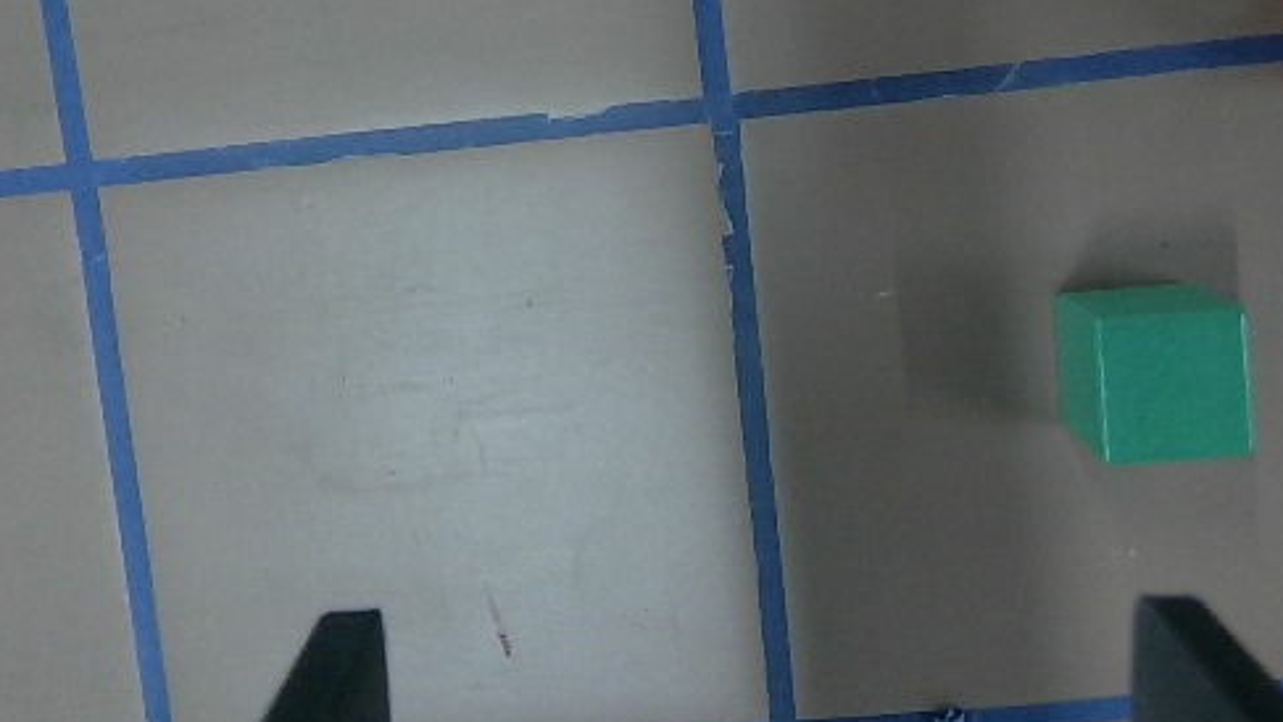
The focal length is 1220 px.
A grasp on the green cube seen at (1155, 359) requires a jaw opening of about 0.063 metres.
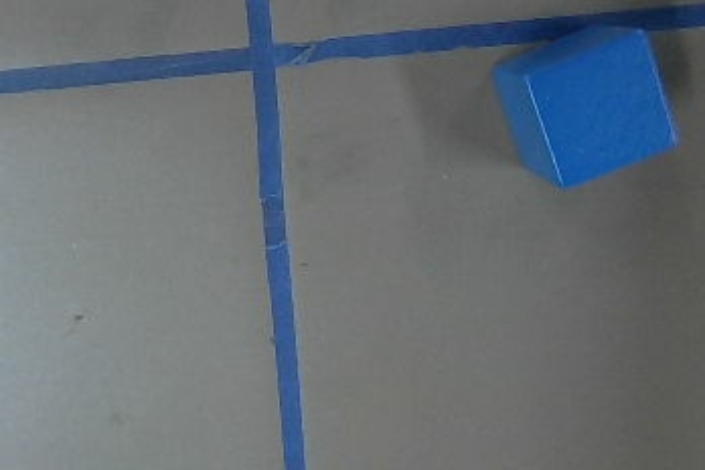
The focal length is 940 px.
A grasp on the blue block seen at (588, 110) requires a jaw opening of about 0.063 metres.
